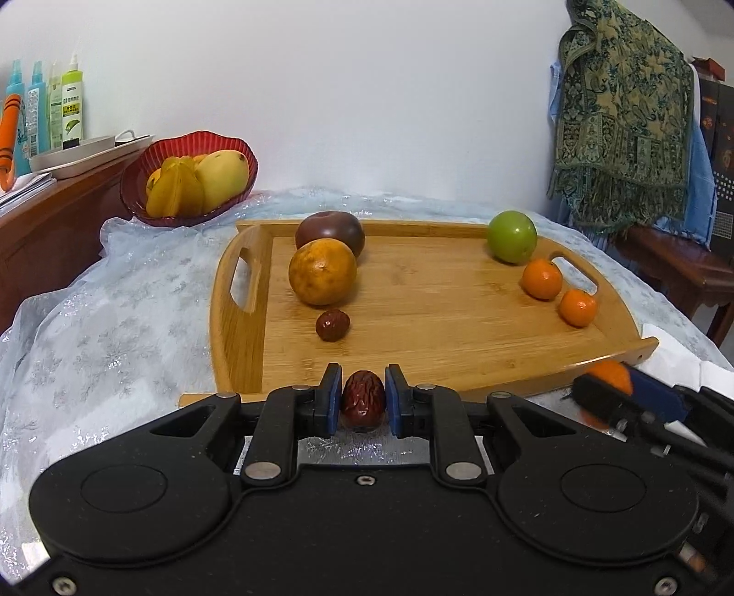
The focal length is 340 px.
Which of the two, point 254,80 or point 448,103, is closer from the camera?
point 254,80

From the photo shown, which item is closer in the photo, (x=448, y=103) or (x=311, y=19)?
(x=311, y=19)

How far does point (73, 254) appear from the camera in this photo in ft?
1.087

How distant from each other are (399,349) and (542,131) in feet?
2.507

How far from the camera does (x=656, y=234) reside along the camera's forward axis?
62.1 centimetres

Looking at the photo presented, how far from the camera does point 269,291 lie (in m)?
0.280

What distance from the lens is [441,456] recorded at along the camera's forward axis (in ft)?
0.213

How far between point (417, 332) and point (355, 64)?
0.593 meters

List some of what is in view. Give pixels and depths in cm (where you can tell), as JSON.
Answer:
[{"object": "wooden cabinet", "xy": [55, 220]}, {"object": "red jujube", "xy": [365, 398], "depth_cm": 12.7}, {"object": "red bowl", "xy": [138, 184], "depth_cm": 41.9}, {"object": "patterned cloth", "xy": [624, 119], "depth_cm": 59.6}, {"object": "wooden tray", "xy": [459, 317], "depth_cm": 27.3}, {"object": "green apple", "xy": [512, 236], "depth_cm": 34.3}]

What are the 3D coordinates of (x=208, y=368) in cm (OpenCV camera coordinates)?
(-10.6, 5.4, 21.0)

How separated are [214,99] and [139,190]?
0.949ft

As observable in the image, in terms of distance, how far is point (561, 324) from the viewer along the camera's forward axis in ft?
0.898

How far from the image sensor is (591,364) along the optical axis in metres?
0.207

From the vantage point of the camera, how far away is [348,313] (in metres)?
0.264

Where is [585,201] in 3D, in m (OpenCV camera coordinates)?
(0.486, -0.193, 0.625)

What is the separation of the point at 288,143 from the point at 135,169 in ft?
1.061

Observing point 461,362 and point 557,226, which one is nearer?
point 461,362

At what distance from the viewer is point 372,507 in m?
0.051
